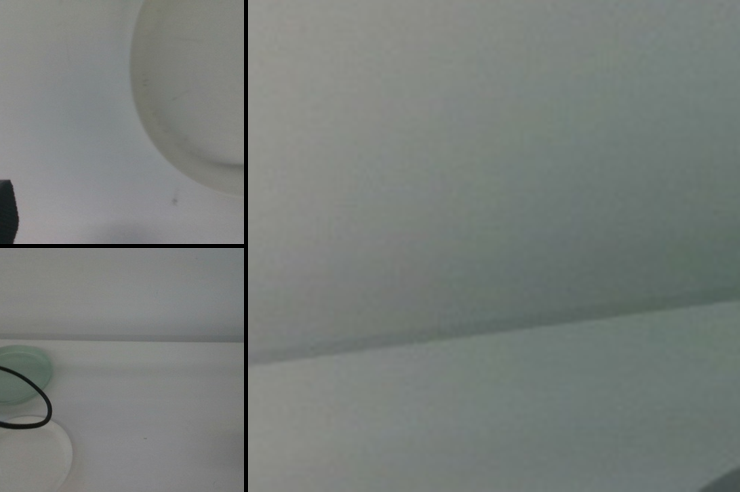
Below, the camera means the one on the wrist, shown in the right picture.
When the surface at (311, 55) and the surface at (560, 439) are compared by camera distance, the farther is the surface at (311, 55).
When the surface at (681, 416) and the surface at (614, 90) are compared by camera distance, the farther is the surface at (614, 90).
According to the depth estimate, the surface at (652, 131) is 649 millimetres from the camera.
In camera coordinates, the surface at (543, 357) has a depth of 593 millimetres.
